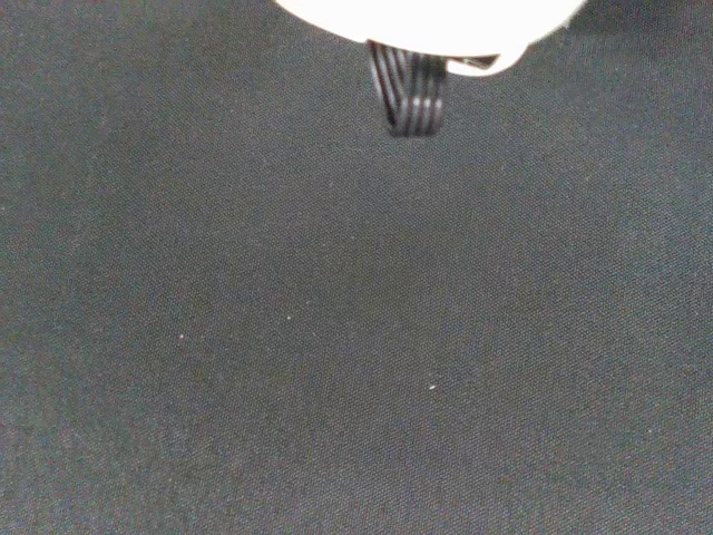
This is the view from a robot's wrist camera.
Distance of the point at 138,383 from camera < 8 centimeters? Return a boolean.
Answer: False
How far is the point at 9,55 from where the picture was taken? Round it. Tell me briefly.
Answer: Somewhere near 20 centimeters.
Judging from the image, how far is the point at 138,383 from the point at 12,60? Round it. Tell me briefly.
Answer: 10 centimeters
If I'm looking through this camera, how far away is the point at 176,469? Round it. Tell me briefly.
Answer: Approximately 18 centimeters.
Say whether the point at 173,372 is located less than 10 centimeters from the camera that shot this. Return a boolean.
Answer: False
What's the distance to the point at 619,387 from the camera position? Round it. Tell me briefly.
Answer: 18 centimeters or so.
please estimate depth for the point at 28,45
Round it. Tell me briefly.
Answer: Close to 20 centimeters.
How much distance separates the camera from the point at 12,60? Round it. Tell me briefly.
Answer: Roughly 20 centimeters.
